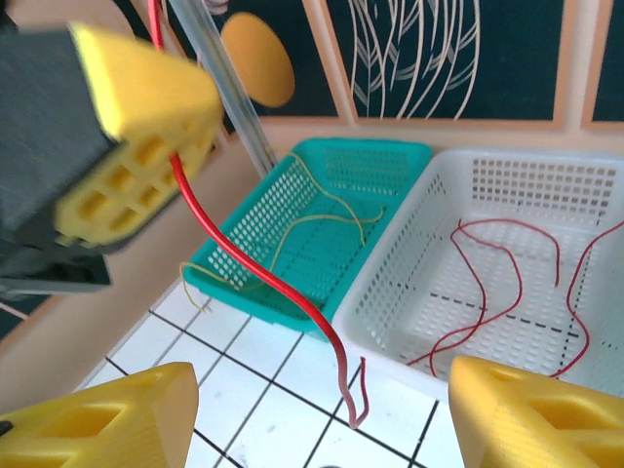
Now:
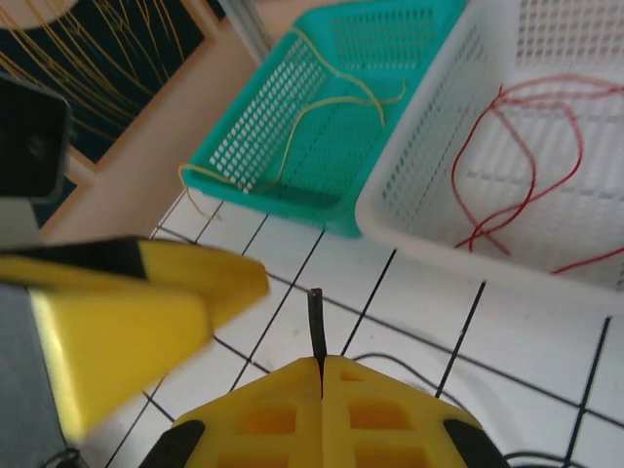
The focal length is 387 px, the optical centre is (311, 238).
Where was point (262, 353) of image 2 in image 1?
[237, 448]
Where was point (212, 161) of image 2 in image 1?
[210, 260]
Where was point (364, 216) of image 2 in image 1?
[338, 328]
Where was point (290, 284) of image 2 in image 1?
[269, 380]
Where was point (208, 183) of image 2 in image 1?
[204, 282]
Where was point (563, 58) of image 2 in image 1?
[508, 205]
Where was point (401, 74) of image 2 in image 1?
[380, 198]
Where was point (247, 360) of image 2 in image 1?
[222, 453]
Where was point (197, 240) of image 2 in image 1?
[186, 329]
